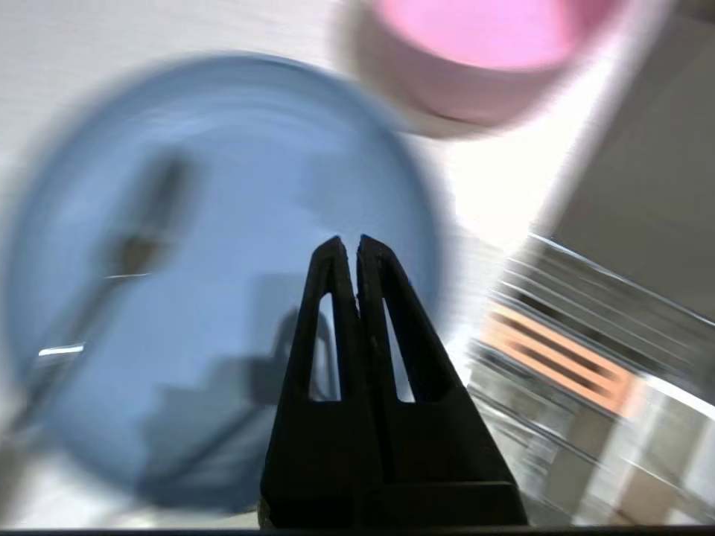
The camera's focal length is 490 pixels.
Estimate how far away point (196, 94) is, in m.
0.243
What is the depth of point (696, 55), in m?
0.342
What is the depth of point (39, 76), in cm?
27.9
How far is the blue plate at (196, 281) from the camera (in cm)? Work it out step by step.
Actual size: about 20.7 cm
Edge pixels: (47, 436), (371, 102)
Size in pixels = sqrt((371 - 47)^2 + (436 - 102)^2) = 465 px
Distance from the camera = focal length * actual size / size in pixels = 490 * 20.7 / 465 = 21.8 cm
